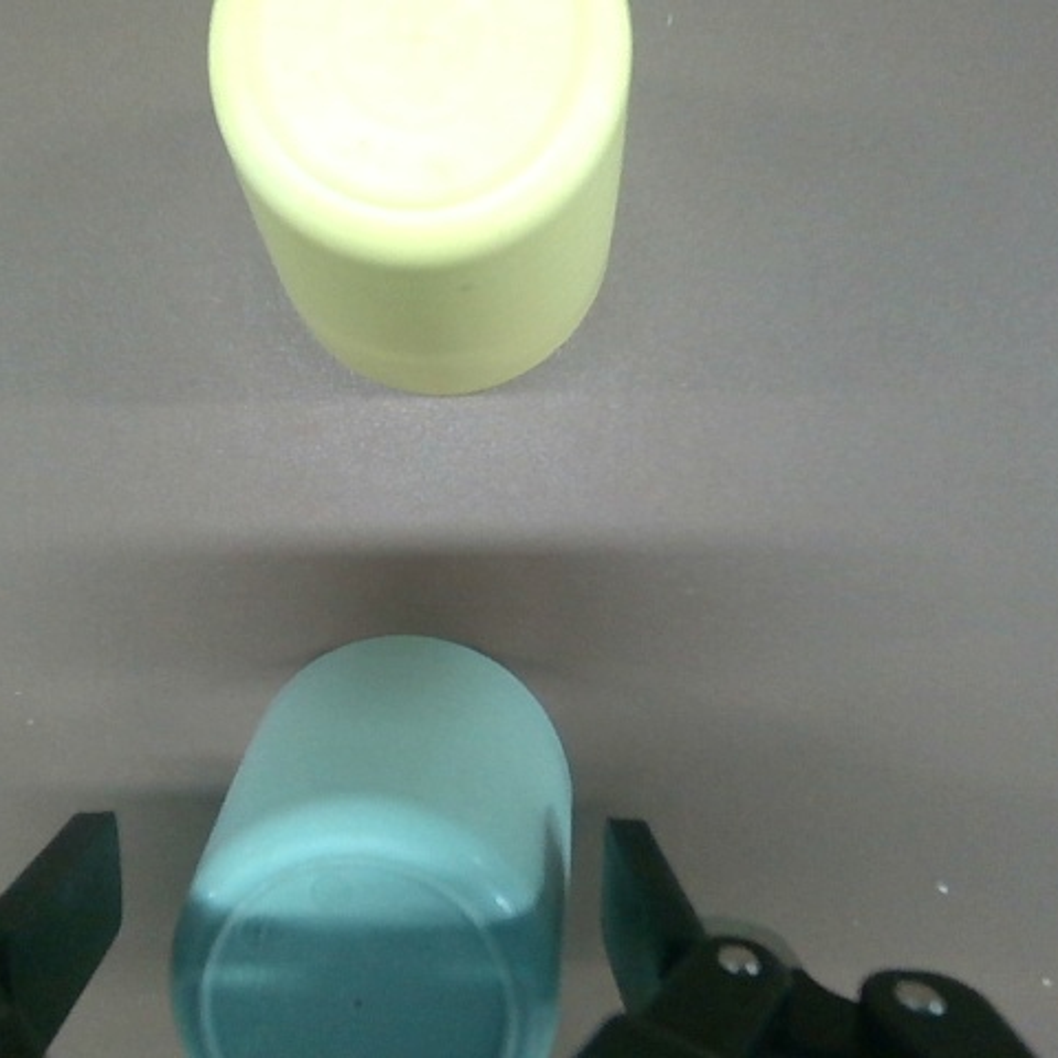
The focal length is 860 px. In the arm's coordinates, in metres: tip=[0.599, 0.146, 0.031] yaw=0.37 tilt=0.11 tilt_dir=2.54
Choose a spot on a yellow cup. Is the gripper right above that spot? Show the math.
Yellow cup: at (424, 144)
Going straight down, the gripper lands at: (370, 842)
Gap right in the image ≈ 0.014 m
Gap up in the image ≈ 0.111 m
Image right, in the arm's axes = (cos(yaw), sin(yaw)) = (cos(0.37), sin(0.37)) = (0.932, 0.362)
Image up, in the arm's axes = (-sin(yaw), cos(yaw)) = (-0.362, 0.932)
Move = gap right × image right + gap up × image up = 0.014 × (0.932, 0.362) + 0.111 × (-0.362, 0.932) = (-0.027, 0.109) m
Target = tip + move = (0.599, 0.146) + (-0.027, 0.109) = (0.572, 0.255) m
Distance to move = √((-0.027)² + 0.109²) = 0.112 m
Lined up (within 0.02 m)? 0.112 ≥ 0.02, so no
